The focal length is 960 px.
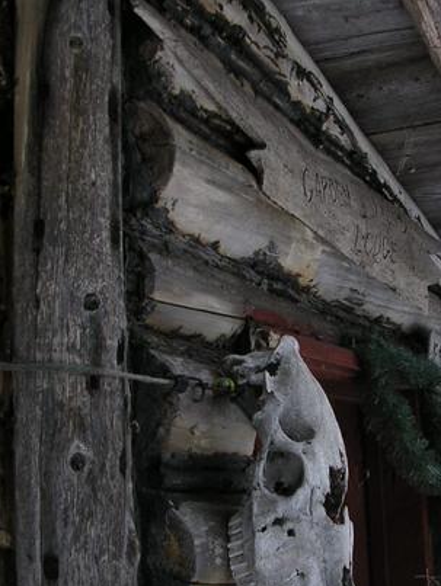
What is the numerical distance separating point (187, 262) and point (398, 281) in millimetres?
1230

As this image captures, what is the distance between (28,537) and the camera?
1738 millimetres

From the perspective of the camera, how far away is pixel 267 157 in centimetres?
240

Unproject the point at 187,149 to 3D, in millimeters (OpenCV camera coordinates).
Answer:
(-71, -308, 2092)

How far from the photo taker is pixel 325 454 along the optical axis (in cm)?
213

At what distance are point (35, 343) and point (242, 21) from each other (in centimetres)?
106

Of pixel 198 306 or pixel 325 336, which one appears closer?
pixel 198 306

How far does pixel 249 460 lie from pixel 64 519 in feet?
2.09

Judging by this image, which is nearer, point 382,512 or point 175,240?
point 175,240

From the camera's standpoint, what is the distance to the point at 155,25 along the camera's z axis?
6.62 feet

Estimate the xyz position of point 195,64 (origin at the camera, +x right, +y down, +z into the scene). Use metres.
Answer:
(-0.05, -0.50, 2.15)

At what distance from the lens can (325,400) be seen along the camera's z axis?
87.2 inches

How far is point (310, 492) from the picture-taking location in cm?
204

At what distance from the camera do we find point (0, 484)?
1.79m

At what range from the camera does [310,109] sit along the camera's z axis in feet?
9.04

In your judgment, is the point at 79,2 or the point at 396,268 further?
the point at 396,268

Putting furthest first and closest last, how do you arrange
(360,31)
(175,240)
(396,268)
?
(396,268), (360,31), (175,240)

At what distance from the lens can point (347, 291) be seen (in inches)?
121

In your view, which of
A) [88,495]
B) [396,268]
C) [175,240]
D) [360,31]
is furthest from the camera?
[396,268]

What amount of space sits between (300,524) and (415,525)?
62.0 inches

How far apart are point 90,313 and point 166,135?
44cm

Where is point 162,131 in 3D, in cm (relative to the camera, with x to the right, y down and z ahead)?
(-12, -33, 201)

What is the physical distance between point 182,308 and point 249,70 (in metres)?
0.69
